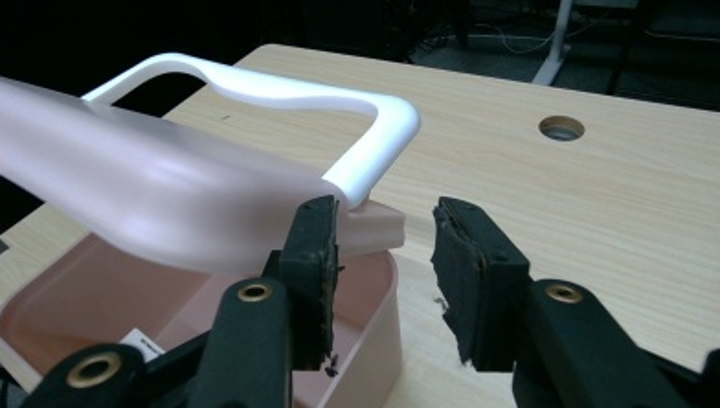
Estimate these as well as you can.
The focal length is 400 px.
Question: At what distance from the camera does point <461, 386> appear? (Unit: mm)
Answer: 297 millimeters

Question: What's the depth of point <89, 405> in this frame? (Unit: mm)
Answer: 48 millimeters

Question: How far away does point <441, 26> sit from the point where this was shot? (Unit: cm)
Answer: 201.7 centimeters

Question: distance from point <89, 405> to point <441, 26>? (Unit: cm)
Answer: 221.9 centimeters

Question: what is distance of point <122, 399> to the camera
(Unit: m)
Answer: 0.050 meters

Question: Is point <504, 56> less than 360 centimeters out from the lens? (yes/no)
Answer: yes

